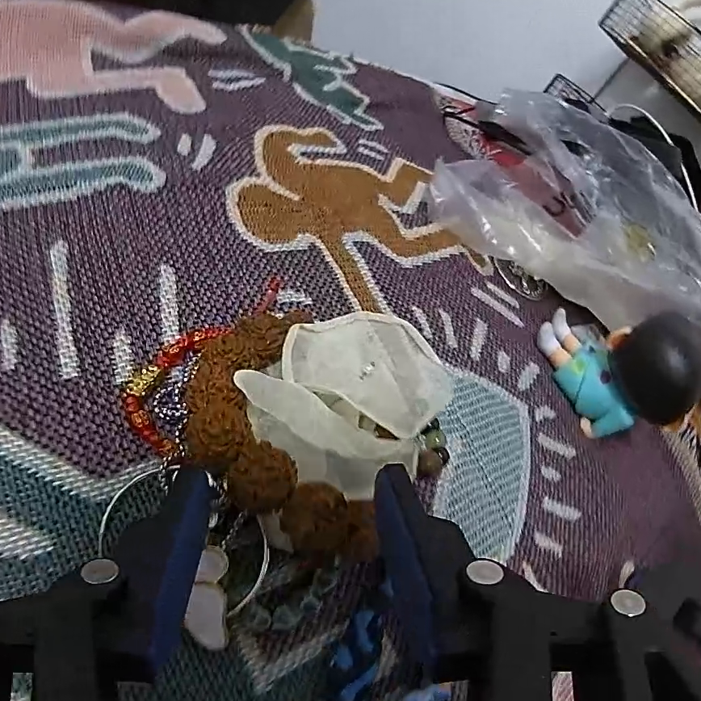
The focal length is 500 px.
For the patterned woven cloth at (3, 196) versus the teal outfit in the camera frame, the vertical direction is up.
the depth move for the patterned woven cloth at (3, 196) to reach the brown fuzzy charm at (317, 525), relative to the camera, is closer
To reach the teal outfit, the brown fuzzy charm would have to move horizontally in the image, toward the right.
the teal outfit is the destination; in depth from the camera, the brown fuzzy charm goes farther
